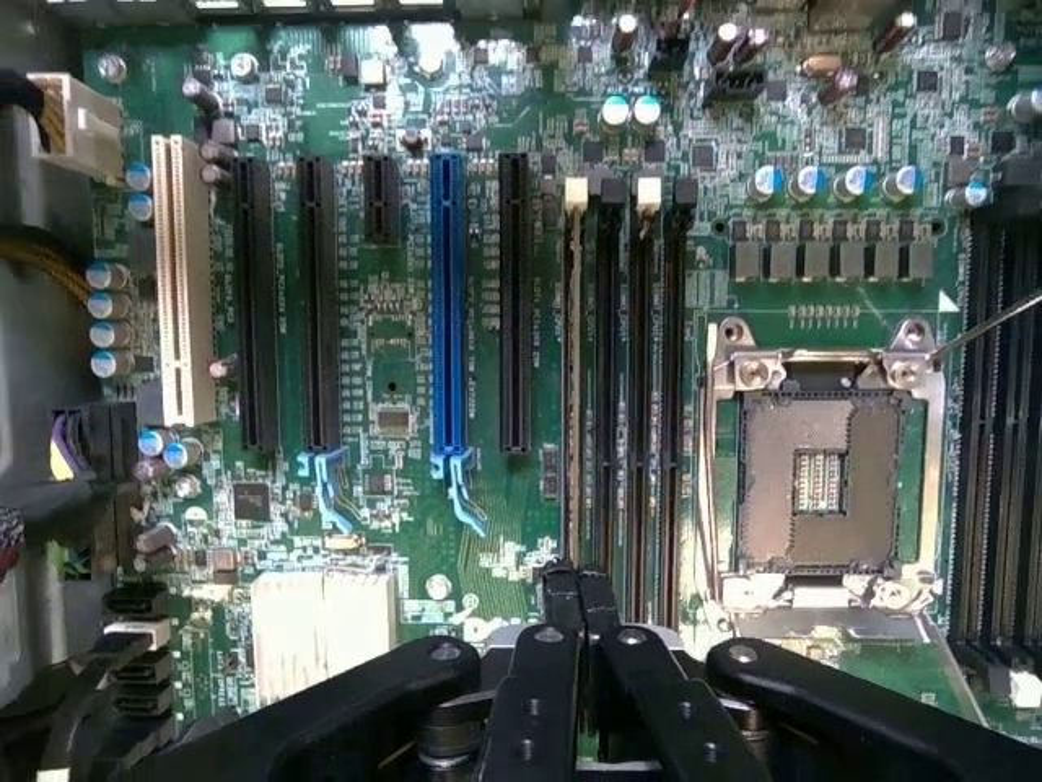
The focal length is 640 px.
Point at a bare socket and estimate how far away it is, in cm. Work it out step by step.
Pixel: (818, 479)
Edge pixels: (818, 572), (822, 398)
Apparent size = sqrt((822 - 818)^2 + (572 - 398)^2) = 174 px
Physical size: about 5.5 cm
Distance from the camera = focal length * physical size / apparent size = 640 * 5.5 / 174 = 20.2 cm
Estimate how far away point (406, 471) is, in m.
0.21
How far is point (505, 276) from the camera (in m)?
0.20
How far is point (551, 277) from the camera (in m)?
0.20
